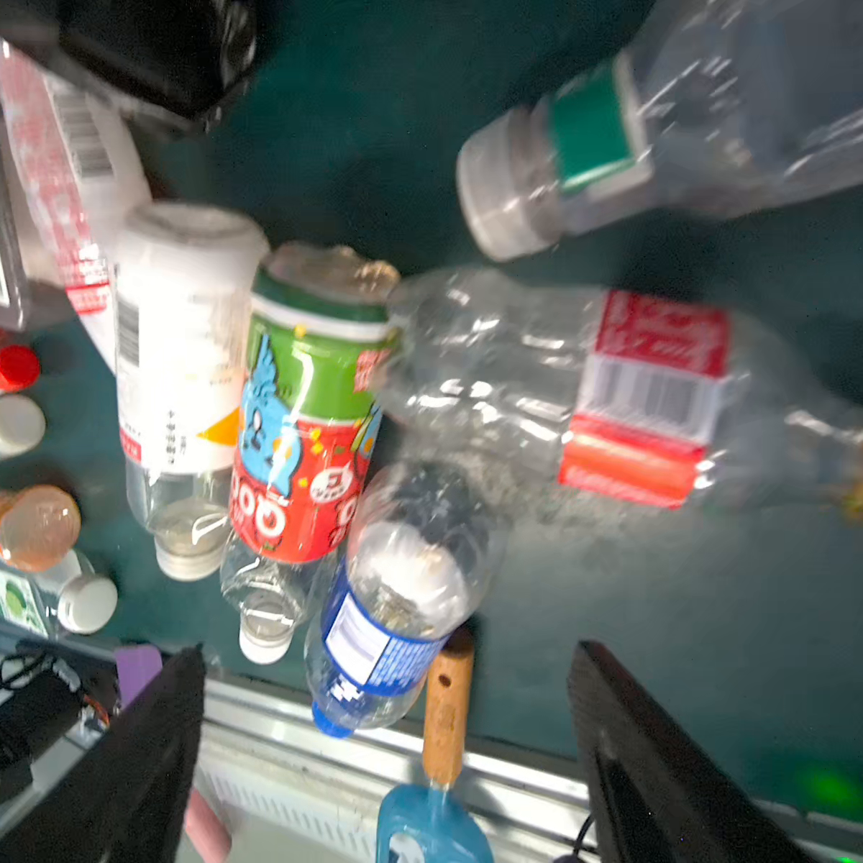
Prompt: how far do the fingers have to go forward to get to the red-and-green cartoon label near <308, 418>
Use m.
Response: 0.10

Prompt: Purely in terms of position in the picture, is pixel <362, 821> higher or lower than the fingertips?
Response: lower

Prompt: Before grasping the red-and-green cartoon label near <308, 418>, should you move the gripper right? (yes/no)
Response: no

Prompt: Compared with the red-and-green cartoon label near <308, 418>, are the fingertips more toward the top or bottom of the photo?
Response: bottom

